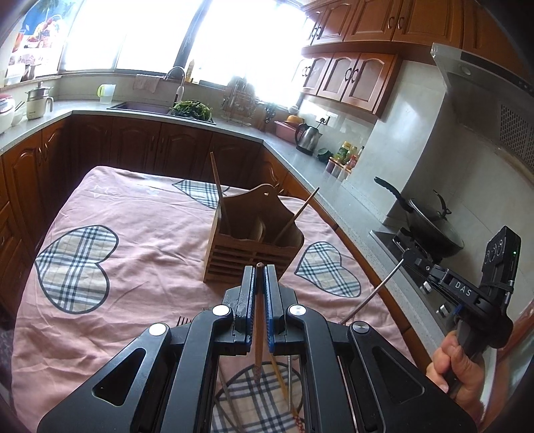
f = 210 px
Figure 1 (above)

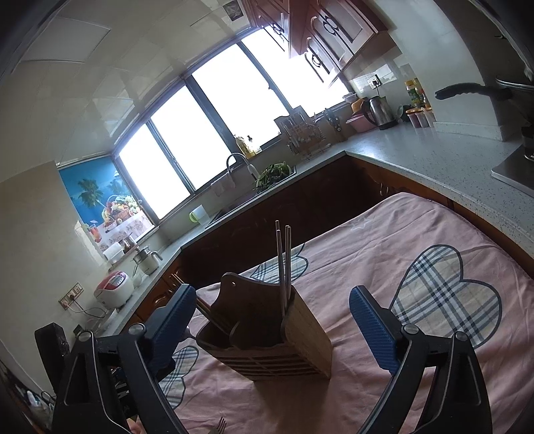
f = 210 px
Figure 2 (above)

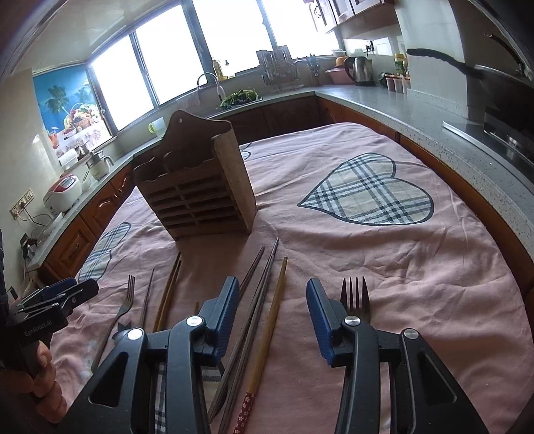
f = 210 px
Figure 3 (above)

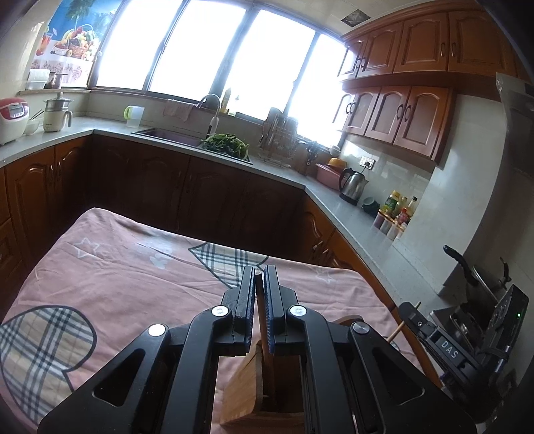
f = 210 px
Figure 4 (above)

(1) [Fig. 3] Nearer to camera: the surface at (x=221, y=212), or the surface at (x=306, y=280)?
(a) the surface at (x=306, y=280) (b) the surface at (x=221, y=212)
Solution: a
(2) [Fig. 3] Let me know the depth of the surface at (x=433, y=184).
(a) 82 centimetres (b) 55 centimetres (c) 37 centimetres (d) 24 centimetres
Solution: d
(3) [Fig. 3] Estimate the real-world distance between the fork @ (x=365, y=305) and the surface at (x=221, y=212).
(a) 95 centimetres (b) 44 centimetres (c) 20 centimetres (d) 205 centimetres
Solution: c
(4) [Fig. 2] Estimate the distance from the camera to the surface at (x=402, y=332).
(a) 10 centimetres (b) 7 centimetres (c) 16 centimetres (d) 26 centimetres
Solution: b
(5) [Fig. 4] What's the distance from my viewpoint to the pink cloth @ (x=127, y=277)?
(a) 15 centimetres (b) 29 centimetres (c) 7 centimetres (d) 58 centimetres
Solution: b
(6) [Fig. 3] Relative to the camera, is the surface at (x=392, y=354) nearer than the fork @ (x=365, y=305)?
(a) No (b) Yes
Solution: b
